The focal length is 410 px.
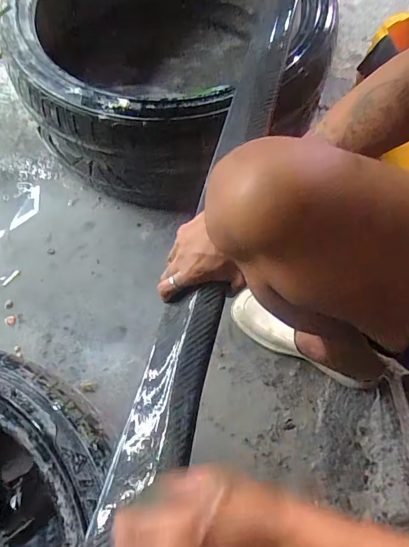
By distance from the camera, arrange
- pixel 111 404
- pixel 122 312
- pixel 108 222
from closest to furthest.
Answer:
pixel 111 404, pixel 122 312, pixel 108 222

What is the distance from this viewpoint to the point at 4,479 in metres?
0.647

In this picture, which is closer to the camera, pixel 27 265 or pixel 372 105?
pixel 372 105

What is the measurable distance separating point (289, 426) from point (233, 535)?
394 millimetres

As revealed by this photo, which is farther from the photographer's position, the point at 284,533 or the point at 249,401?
the point at 249,401

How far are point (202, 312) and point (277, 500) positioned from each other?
199mm

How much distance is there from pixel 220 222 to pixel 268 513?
0.235m

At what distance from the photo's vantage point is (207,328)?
0.459 metres

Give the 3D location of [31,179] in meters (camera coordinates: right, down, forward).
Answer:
(-0.383, -0.207, 0.892)

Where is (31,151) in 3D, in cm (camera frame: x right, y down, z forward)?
(-40.5, -28.4, 94.0)

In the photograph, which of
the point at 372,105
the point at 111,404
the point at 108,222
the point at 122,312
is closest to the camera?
the point at 372,105

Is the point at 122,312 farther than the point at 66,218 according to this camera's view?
No

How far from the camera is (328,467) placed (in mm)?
663

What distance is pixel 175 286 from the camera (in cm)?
46.4

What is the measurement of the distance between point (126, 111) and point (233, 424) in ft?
1.760

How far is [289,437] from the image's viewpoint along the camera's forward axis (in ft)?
2.236

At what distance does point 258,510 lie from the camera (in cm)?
32.9

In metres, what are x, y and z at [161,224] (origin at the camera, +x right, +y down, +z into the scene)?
(-0.090, -0.102, 0.846)

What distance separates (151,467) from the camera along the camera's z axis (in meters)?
0.401

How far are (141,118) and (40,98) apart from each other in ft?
0.626

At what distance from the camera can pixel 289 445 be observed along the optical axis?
676 mm

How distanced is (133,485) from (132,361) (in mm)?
335

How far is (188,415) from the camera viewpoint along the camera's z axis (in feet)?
1.367
